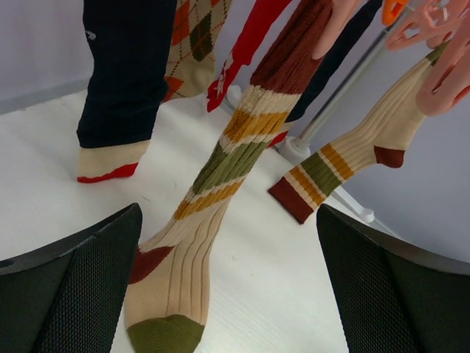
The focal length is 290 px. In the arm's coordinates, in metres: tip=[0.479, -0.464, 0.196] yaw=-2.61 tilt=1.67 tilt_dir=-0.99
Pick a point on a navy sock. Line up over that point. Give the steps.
Navy sock: at (121, 81)
Going straight down, the gripper lands at: (156, 321)
Error right in the picture ≈ -0.083 m
Error up in the picture ≈ 0.108 m
Picture right, in the arm's axes = (cos(yaw), sin(yaw)) = (cos(-2.61), sin(-2.61)) = (-0.862, -0.507)
Picture up, in the arm's axes = (-sin(yaw), cos(yaw)) = (0.507, -0.862)
Move = error right × picture right + error up × picture up = -0.083 × (-0.862, -0.507) + 0.108 × (0.507, -0.862) = (0.126, -0.051) m
Target = tip + move = (0.479, -0.464) + (0.126, -0.051) = (0.605, -0.515) m
Distance to move = √(0.126² + (-0.051)²) = 0.136 m
Lined up to begin with (within 0.02 m)? 0.136 ≥ 0.02, so no
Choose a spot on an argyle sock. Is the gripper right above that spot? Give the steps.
Argyle sock: at (192, 44)
Going straight down, the gripper lands at: (156, 321)
Error right in the picture ≈ -0.041 m, after correcting for the viewing angle (in raw pixels, the point is right of the landing spot)
Error up in the picture ≈ 0.247 m
Picture right, in the arm's axes = (cos(yaw), sin(yaw)) = (cos(-2.61), sin(-2.61)) = (-0.862, -0.507)
Picture up, in the arm's axes = (-sin(yaw), cos(yaw)) = (0.507, -0.862)
Move = error right × picture right + error up × picture up = -0.041 × (-0.862, -0.507) + 0.247 × (0.507, -0.862) = (0.161, -0.192) m
Target = tip + move = (0.479, -0.464) + (0.161, -0.192) = (0.640, -0.656) m
Distance to move = √(0.161² + (-0.192)²) = 0.251 m
Lined up (within 0.02 m)? 0.251 ≥ 0.02, so no
